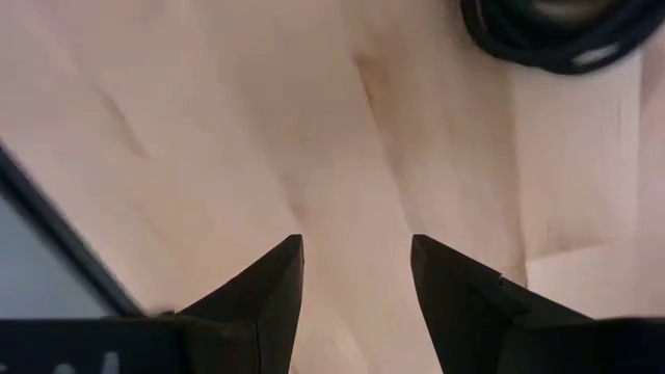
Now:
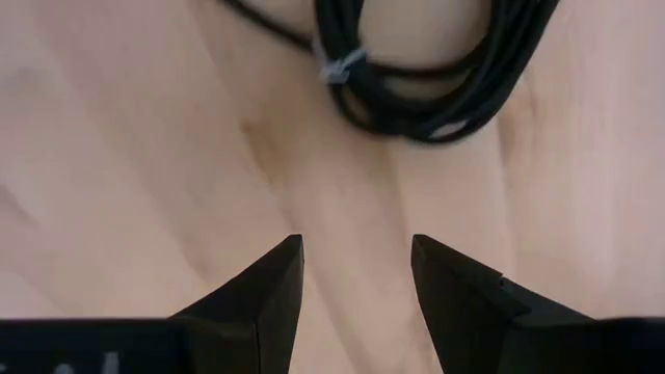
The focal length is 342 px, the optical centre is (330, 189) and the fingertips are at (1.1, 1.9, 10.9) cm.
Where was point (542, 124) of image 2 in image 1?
out of view
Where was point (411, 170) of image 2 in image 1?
[537, 103]
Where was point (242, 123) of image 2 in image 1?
[354, 53]
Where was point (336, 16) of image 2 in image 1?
out of view
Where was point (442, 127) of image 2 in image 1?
[586, 51]
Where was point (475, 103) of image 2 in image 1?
[630, 22]
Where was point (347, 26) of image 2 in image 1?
out of view
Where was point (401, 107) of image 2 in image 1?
[540, 24]
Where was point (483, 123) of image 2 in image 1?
[637, 45]
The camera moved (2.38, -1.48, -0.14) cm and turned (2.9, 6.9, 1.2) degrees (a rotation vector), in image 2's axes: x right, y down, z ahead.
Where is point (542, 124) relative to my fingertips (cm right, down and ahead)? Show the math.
In image 1: out of view, so can't triangulate
Depth: about 13.3 cm
Right of the camera: about 8.4 cm
Down from the camera: about -2.6 cm
Offset = (right, down, depth) - fingertips = (8.4, -2.6, 13.3) - (1.1, 1.9, 10.9) = (7.3, -4.5, 2.4) cm
Would the fingertips close on that exact spot? no
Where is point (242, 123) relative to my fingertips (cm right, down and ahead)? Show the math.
In image 1: (354, 53)
Lens distortion: small
Without the rotation = (354, 53) rotated by (-2.9, -6.9, -1.2) degrees = (310, 73)
Parallax in x = 310 - 242 = 68 px
Pixels from centre = 310 - 330 = -20 px
Depth = (focal length * move right - pixels from centre * move ahead) / parallax = (342 * 2.38 - (-20) * (-0.14)) / 68 = (813.96 - 2.8) / 68 = 811.16 / 68 = 11.9 cm
Right of the camera = (x - centre x) * depth / focal length = (242 - 330) * 11.9 / 342 = -3.1 cm
Down from the camera = (y - centre y) * depth / focal length = (123 - 189) * 11.9 / 342 = -2.3 cm
Offset = (right, down, depth) - fingertips = (-3.1, -2.3, 11.9) - (1.1, 1.9, 10.9) = (-4.2, -4.2, 1.0) cm
Would the fingertips close on that exact spot? no
